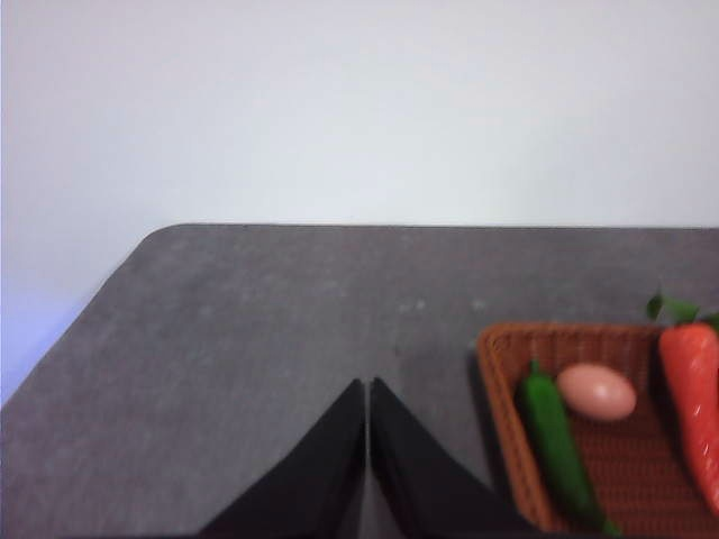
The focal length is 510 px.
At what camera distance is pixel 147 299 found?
0.619 m

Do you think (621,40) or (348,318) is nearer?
(348,318)

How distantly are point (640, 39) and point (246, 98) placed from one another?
0.526 metres

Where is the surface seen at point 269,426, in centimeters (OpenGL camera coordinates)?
(-8.5, -13.5, -44.1)

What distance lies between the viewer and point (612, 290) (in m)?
0.633

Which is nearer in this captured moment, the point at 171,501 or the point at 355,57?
the point at 171,501

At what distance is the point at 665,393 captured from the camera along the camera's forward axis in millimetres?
435

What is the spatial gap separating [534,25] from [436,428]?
526 millimetres

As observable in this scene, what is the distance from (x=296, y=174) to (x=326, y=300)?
0.763ft

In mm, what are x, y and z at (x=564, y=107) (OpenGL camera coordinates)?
(272, 226, -709)

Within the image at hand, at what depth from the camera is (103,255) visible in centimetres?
80.4

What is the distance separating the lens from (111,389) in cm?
48.3

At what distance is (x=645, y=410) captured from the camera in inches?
17.23

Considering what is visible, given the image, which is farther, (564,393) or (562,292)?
(562,292)

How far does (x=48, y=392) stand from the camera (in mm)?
478

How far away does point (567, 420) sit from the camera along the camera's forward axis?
430 mm

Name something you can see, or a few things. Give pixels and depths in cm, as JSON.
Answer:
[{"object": "brown wicker basket", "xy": [500, 416], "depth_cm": 36.1}, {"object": "green pepper", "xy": [554, 438], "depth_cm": 37.4}]

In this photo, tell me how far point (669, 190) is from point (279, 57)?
0.600 m
